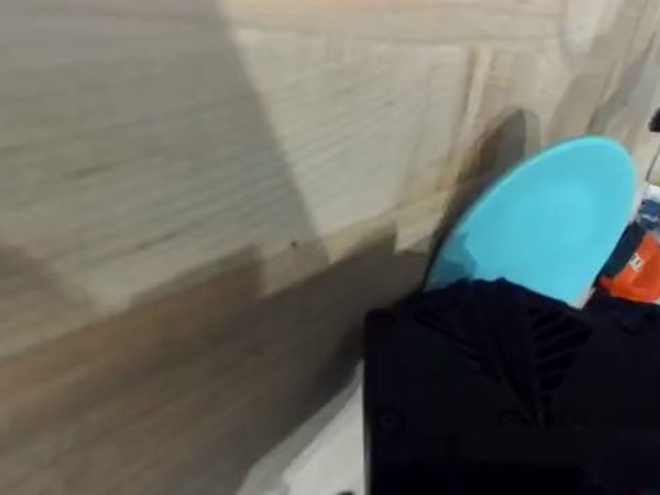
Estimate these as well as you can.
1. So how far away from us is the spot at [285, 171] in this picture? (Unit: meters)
around 0.103 meters
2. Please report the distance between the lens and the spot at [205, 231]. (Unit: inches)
around 3.7 inches
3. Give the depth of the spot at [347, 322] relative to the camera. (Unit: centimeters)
around 15.4 centimeters
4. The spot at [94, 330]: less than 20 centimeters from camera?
yes
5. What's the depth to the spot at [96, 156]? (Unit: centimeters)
around 7.2 centimeters
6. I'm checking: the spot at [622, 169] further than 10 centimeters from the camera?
yes
